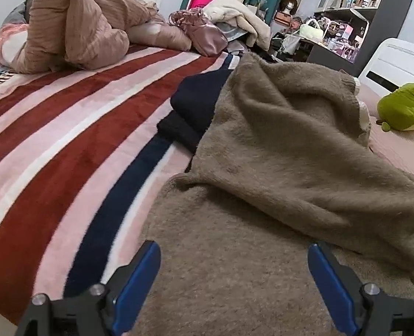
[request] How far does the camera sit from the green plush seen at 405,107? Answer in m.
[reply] 0.567 m
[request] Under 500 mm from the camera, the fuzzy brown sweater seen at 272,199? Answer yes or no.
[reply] yes
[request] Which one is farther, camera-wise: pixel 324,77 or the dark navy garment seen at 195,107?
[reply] the dark navy garment seen at 195,107
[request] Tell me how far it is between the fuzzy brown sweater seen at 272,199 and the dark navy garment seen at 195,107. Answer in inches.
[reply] 7.6 in
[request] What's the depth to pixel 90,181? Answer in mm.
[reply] 241 mm
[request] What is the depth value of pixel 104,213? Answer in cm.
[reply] 21.4 cm
